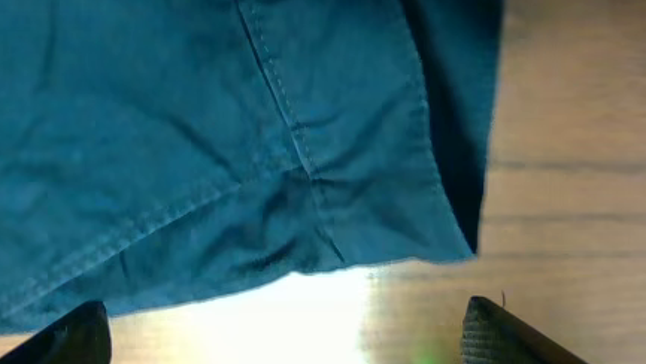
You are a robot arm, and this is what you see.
How far does the spot at (457, 214) lie from the point of view of this shot?
=> About 7.0 inches from the camera.
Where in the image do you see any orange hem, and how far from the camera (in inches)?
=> I don't see the orange hem anywhere in the frame.
what depth is the hem near (179, 252) at
=> The camera is 7.2 inches from the hem near (179, 252).
